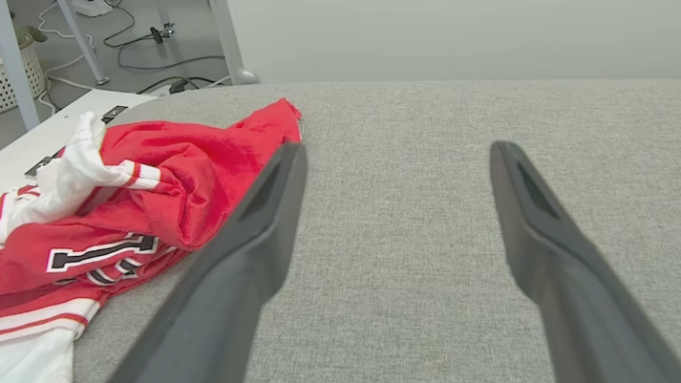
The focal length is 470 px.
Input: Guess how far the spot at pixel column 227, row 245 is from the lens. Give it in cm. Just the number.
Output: 8.0
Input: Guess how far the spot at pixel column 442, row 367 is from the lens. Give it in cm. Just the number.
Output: 23.5
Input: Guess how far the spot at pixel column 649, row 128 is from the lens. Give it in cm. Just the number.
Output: 34.3
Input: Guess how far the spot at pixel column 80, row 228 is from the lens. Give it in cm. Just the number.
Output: 27.6
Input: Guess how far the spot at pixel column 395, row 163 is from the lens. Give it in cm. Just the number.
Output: 34.6
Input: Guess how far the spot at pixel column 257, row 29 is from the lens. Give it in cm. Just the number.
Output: 70.2
